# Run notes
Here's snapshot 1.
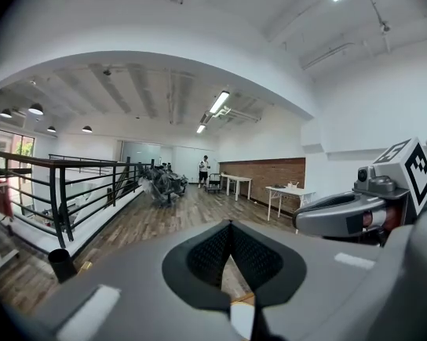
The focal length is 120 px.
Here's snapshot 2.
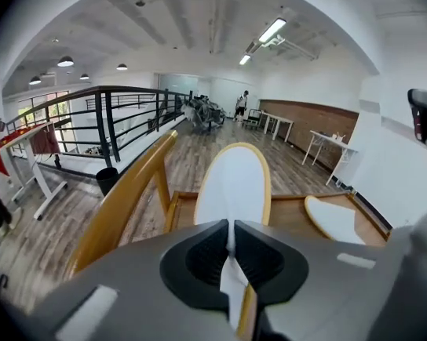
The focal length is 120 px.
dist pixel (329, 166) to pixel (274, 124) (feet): 9
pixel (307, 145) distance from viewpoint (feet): 9
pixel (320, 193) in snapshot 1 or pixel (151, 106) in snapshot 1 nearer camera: pixel (320, 193) in snapshot 1
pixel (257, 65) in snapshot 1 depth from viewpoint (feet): 4
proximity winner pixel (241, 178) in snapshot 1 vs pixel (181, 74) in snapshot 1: pixel (181, 74) in snapshot 1
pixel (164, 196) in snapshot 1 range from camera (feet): 10
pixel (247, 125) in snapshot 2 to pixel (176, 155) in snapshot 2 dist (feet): 12
